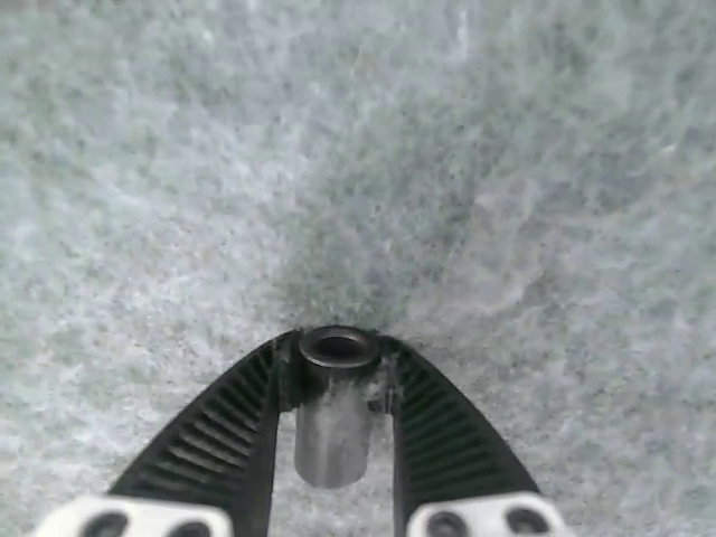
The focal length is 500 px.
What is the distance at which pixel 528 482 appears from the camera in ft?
0.27

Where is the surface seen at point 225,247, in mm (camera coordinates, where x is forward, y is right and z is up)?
(114, -33, 5)

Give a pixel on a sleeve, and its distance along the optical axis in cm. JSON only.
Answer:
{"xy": [333, 431], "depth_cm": 11.2}

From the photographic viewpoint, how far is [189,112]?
0.10 metres

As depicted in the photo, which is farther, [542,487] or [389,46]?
[542,487]

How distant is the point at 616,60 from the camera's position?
95mm

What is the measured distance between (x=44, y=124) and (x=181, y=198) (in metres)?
0.03

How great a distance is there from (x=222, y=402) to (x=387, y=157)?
59 mm

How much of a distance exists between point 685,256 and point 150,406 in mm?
134

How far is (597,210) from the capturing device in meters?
0.11

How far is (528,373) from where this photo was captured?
0.409 ft

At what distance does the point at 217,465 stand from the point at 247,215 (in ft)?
0.17

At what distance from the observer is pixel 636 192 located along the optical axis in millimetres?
105

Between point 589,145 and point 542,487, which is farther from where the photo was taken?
point 542,487

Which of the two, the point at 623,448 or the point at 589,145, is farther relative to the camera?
the point at 623,448

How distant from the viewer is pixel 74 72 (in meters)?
0.10

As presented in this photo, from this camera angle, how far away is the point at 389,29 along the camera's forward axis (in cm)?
9.5

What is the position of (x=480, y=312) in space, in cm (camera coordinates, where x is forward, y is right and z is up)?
(11.9, 2.6, -1.0)
